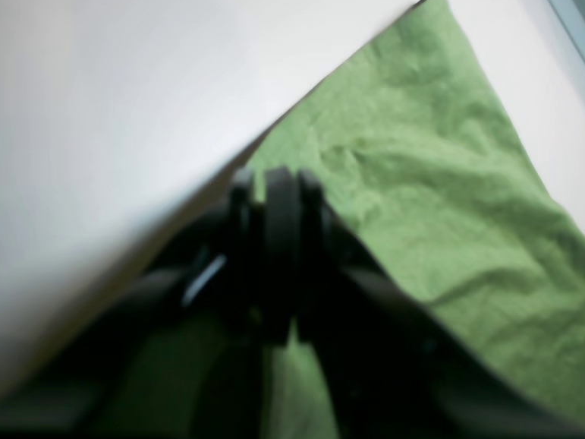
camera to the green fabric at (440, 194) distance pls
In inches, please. 11.0
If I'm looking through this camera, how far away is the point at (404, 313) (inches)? 2.8
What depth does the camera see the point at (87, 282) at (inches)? 6.6
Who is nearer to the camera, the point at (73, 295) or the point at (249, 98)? point at (73, 295)
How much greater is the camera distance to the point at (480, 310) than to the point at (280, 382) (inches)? 4.0
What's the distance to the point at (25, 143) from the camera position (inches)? 6.5
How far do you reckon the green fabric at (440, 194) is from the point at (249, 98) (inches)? 5.5
